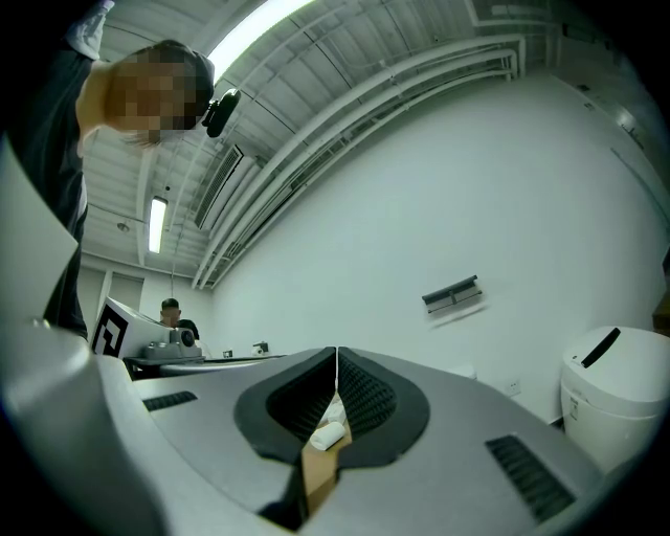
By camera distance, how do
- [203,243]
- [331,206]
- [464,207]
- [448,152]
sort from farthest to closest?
[203,243], [331,206], [448,152], [464,207]

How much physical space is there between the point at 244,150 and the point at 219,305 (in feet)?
9.123

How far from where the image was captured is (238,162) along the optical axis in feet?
3.997

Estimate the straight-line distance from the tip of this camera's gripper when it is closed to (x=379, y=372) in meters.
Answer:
0.047

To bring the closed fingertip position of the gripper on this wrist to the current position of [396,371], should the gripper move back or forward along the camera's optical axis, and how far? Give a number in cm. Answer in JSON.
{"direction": "back", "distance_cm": 3.8}

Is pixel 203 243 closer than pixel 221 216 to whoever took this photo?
No

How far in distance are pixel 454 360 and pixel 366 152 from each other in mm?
1734

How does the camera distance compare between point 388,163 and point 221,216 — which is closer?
point 388,163

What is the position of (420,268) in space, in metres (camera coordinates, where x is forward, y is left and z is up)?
(0.844, -0.478, 0.002)

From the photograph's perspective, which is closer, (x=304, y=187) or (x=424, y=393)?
(x=424, y=393)

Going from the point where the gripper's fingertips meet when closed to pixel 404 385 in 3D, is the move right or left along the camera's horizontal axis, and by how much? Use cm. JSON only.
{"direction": "right", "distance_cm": 3.6}

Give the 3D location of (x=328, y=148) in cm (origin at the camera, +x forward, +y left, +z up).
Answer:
(133.3, 8.6, 119.4)

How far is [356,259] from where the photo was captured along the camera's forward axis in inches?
43.75

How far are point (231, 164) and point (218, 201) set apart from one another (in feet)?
1.782

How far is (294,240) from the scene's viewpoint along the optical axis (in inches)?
62.49

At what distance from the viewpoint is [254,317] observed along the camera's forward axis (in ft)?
5.798

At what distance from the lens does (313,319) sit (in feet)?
4.023

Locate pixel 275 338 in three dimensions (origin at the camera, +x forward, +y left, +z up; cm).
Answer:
(146.0, 61.7, -70.5)

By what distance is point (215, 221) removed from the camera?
179.6 centimetres

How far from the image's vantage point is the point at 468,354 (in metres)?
0.598

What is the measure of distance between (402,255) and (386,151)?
38.07 inches

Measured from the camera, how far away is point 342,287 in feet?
3.709

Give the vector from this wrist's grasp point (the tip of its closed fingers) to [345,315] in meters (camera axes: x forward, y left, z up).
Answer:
(0.958, -0.069, -0.271)

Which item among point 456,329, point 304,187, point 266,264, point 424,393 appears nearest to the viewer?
point 424,393

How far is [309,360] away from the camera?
0.086 meters

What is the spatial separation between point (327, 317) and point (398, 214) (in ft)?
2.940

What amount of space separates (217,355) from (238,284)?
169.9 cm
